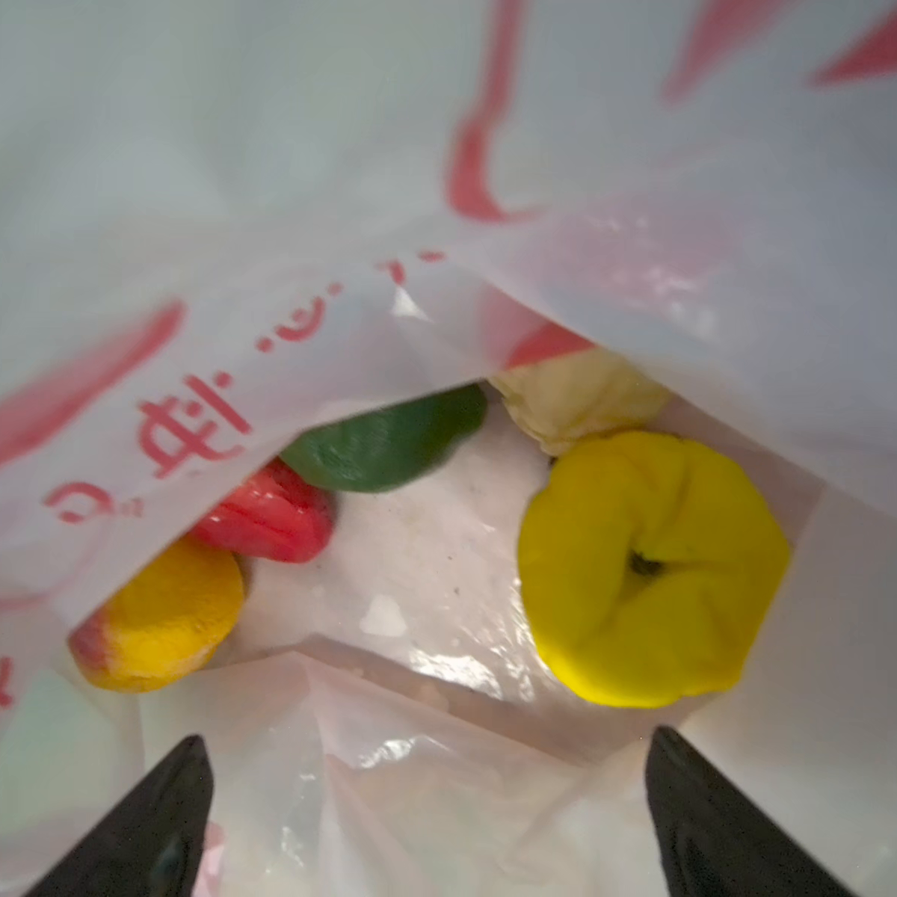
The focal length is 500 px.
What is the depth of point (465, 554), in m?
0.195
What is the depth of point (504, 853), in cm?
18.8
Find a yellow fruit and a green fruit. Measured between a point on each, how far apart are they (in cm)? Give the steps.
Yellow fruit: at (655, 552), depth ≈ 13.3 cm
Green fruit: at (386, 446), depth ≈ 14.6 cm
Offset across the image ≈ 7.6 cm
Depth offset = 14.6 - 13.3 = 1.3 cm
Total distance = √(offset across the image² + depth offset²) = √(7.6² + 1.3²) = 7.7 cm
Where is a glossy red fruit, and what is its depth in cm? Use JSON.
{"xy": [271, 521], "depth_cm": 18.4}
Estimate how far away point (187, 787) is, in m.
0.084
